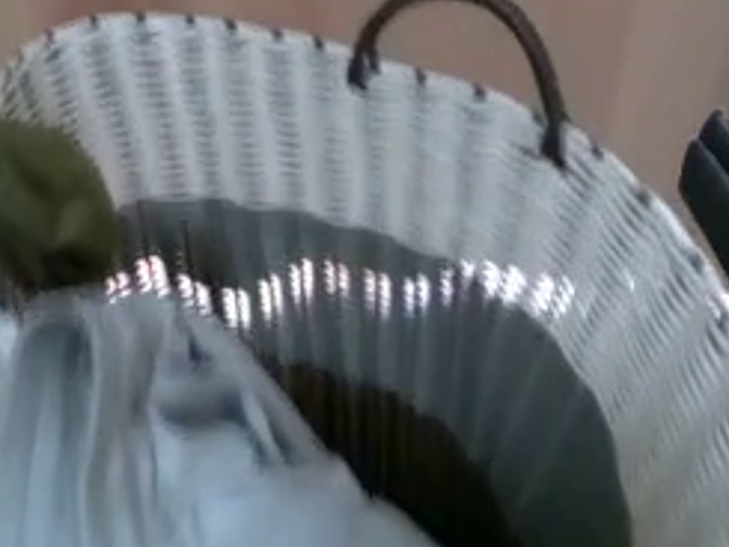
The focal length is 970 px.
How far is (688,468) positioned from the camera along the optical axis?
462mm

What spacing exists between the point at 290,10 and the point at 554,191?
45.7 cm

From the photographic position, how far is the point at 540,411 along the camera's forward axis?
0.61 meters

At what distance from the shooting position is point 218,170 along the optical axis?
66.2cm

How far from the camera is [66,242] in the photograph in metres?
0.43

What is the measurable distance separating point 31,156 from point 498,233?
273 mm

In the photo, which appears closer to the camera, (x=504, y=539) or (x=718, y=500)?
(x=718, y=500)

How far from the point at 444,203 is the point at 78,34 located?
26.4cm

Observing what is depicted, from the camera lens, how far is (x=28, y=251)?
409 millimetres

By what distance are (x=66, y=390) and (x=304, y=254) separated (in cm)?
30.1

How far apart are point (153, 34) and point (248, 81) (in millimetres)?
72

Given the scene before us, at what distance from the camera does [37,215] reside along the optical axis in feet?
1.36

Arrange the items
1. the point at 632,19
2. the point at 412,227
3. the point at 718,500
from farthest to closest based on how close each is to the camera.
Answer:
the point at 632,19
the point at 412,227
the point at 718,500

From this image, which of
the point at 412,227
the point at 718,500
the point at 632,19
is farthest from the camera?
the point at 632,19

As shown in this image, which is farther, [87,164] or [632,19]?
[632,19]

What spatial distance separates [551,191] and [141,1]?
481 millimetres

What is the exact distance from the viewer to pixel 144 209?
0.68 m

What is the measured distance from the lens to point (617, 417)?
1.757 ft

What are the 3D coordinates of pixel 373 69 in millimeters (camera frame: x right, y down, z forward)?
(5, -120, 567)

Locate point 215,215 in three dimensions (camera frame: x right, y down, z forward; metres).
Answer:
(-0.106, -0.042, 0.681)

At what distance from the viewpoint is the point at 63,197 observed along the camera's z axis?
438 mm

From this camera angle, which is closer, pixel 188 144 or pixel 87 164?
pixel 87 164

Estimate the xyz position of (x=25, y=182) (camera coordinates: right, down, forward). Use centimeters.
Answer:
(-14.8, -4.0, 41.1)
